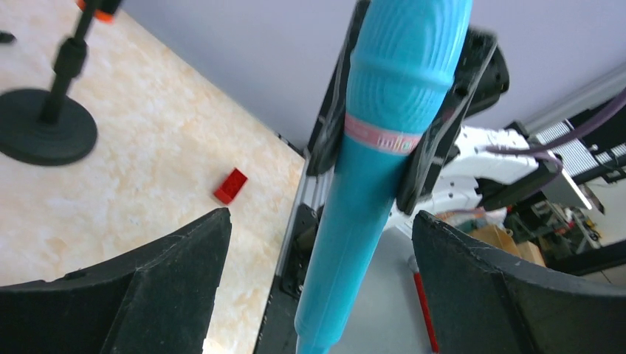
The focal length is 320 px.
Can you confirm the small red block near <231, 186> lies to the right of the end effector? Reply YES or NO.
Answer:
NO.
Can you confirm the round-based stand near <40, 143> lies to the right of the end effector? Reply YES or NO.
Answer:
NO.
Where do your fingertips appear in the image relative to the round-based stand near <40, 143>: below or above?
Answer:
Below.
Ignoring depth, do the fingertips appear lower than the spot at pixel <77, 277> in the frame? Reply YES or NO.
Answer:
NO.
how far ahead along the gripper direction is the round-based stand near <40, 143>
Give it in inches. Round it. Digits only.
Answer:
7
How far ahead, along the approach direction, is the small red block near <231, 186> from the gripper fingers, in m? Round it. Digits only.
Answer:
0.26
